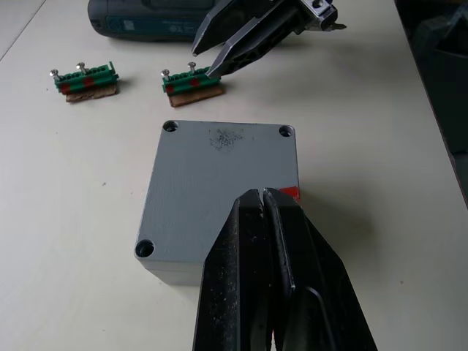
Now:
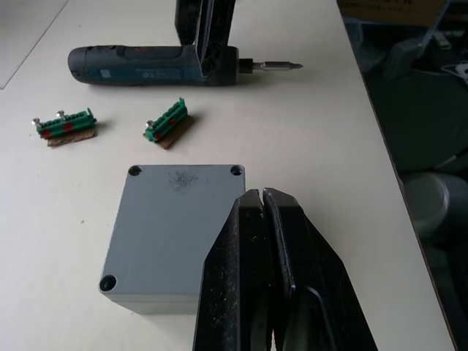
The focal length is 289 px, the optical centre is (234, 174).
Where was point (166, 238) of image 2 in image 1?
[208, 201]
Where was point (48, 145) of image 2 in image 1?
[66, 100]
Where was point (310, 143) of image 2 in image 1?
[353, 112]
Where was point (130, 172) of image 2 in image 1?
[165, 128]
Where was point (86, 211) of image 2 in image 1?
[109, 173]
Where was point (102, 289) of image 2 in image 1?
[138, 254]
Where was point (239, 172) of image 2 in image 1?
[288, 134]
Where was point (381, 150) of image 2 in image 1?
[432, 123]
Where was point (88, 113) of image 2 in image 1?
[110, 68]
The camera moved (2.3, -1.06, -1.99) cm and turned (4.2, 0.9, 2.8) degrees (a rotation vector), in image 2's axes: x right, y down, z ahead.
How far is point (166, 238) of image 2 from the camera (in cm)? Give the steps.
In image 1: (208, 201)
Lens distortion: small
With the camera's turn undone = (208, 201) rotated by (-4.2, -0.9, -2.8) degrees = (205, 224)
Shift in x = 205 - 166 = 39 px
Pixels from centre = 205 - 234 = -29 px
Depth = (focal length × move right - pixels from centre × move ahead) / shift = (289 × 2.3 - (-29) × (-1.99)) / 39 = (664.7 - 57.71) / 39 = 606.99 / 39 = 15.6 cm
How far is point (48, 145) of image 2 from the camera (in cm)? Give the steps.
In image 1: (66, 100)
Lens distortion: small
With the camera's turn undone = (66, 100) rotated by (-4.2, -0.9, -2.8) degrees = (60, 130)
Shift in y = 130 - 145 = -15 px
Pixels from centre = 130 - 174 = -44 px
Depth = (focal length × move down - pixels from centre × move ahead) / shift = (289 × (-1.06) - (-44) × (-1.99)) / (-15) = (-306.34 - 87.56) / (-15) = -393.9 / (-15) = 26.3 cm
